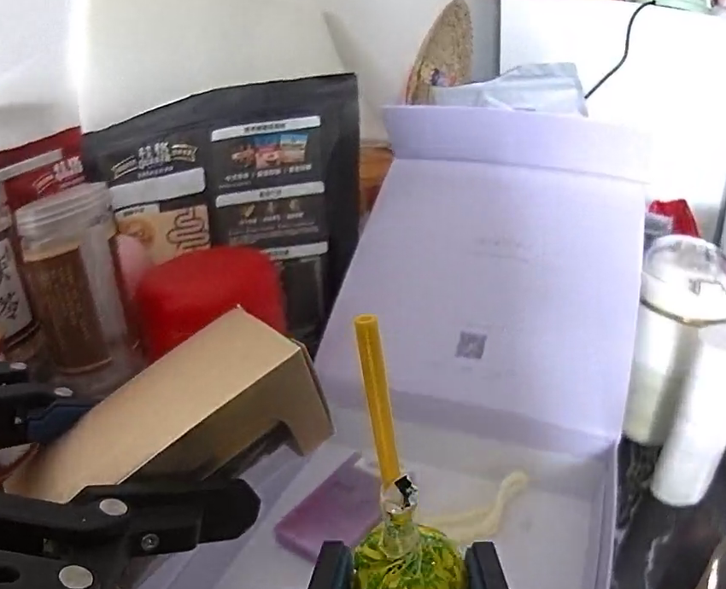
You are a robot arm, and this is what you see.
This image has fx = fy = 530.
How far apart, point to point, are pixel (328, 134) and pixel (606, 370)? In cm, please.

Close to 26.8 centimetres.

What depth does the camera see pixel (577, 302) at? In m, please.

Pixel (577, 302) sits about 0.348 metres away.

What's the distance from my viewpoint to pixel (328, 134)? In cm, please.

40.0 centimetres from the camera.

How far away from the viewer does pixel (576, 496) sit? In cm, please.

Somewhere near 31.9 centimetres.

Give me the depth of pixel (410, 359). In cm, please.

Its depth is about 36.4 centimetres.

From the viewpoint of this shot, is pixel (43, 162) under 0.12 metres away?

No.

